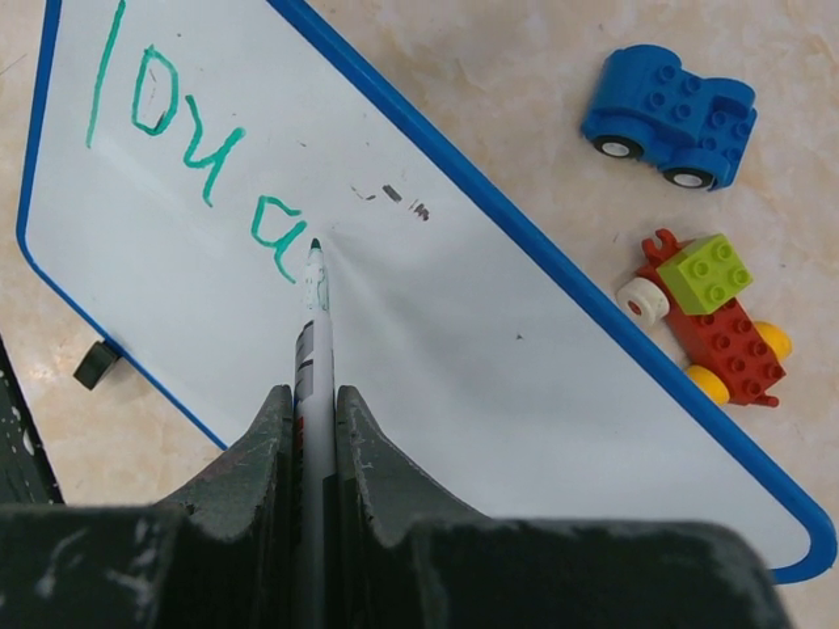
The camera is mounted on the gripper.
less depth (the blue toy car vs the marker): The marker
the green block depth: 29.6 cm
length (the blue toy car): 9.6 cm
